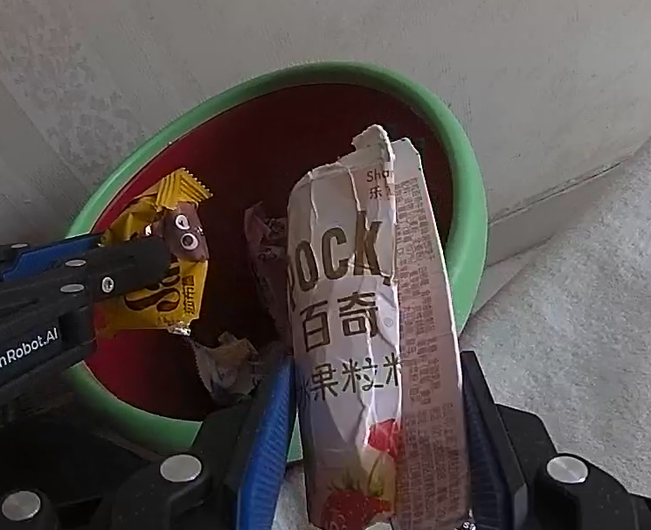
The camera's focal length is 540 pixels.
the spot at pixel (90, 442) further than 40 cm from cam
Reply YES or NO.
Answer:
NO
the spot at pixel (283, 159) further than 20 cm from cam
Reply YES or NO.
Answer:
YES
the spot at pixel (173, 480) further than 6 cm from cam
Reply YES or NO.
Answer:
YES
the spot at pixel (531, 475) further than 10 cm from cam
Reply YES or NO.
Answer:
NO
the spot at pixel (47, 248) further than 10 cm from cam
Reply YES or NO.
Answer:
YES
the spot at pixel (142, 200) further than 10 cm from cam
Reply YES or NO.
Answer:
YES
